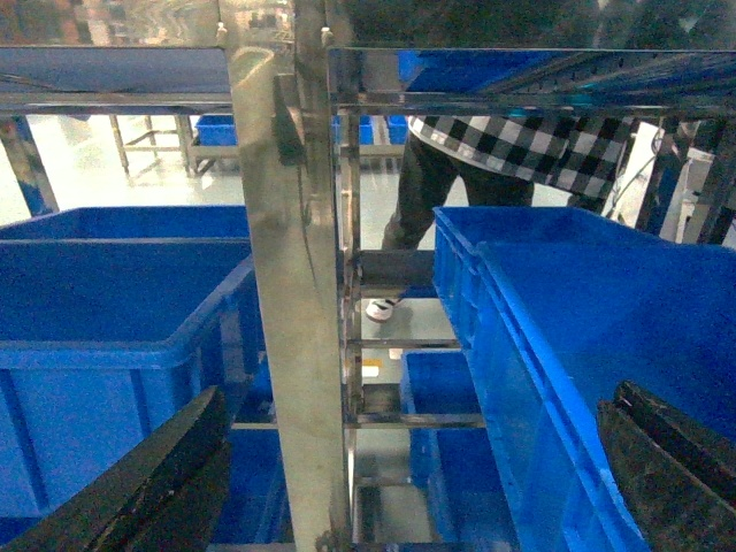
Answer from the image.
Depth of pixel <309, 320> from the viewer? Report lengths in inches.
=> It's about 8.8in away.
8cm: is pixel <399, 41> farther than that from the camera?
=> Yes
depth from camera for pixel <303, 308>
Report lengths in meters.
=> Depth: 0.221m.
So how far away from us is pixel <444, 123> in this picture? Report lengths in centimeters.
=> That's 107.8cm.
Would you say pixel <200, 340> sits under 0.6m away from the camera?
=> Yes
